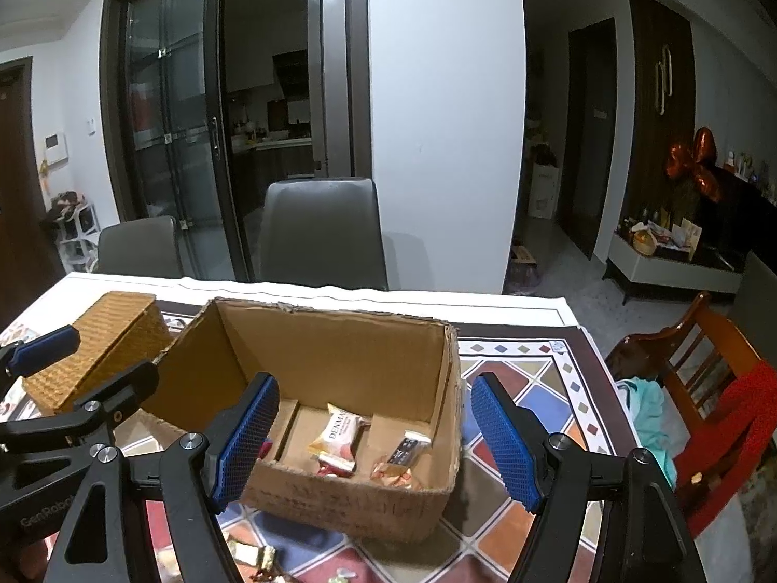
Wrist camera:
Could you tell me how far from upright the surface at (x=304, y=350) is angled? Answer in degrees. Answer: Around 1 degree
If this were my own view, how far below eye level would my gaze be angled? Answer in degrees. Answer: Around 32 degrees
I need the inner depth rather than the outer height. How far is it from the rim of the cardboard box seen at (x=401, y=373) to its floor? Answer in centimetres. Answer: Around 14.3 centimeters
